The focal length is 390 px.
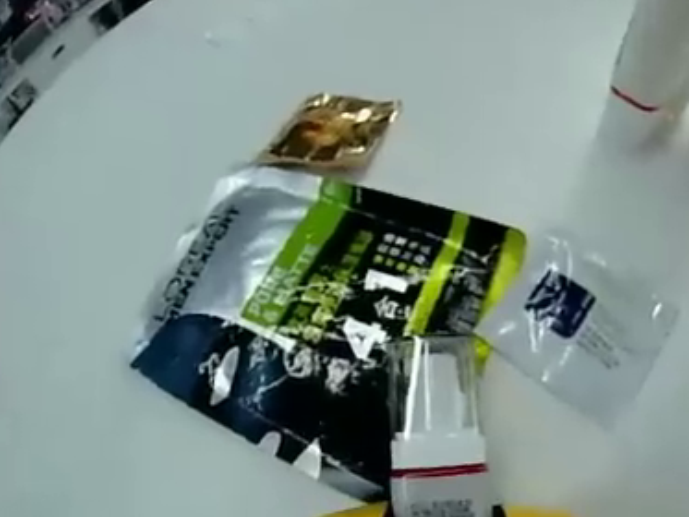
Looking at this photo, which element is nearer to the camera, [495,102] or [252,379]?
[252,379]

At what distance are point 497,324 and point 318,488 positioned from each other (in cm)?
8.9

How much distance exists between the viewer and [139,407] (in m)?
0.16

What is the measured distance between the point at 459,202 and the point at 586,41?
193 mm

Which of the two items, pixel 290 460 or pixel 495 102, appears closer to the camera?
pixel 290 460

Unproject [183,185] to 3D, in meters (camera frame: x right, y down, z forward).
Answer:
(-0.097, -0.047, 0.220)

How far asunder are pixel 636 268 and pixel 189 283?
19.9 cm

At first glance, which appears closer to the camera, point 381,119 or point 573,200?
point 573,200

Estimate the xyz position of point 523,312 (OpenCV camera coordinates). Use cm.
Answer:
(6.5, 1.9, 13.2)

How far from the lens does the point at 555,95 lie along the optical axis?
7.45 inches

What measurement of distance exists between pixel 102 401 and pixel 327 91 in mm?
213

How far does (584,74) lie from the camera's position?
19.6 centimetres

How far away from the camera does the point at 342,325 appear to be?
0.478 ft

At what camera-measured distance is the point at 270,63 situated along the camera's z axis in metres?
0.27

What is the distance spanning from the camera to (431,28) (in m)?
0.25

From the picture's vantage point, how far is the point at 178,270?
18.5 cm

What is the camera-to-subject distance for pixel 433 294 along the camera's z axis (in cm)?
14.3

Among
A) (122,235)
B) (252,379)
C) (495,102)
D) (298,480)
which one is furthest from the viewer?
(122,235)

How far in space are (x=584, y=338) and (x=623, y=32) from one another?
279mm

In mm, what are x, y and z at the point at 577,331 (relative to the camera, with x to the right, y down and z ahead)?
(85, 24, 123)

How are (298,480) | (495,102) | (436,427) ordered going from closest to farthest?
1. (436,427)
2. (298,480)
3. (495,102)

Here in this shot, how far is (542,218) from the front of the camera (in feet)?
0.49

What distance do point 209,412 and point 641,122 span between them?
235mm
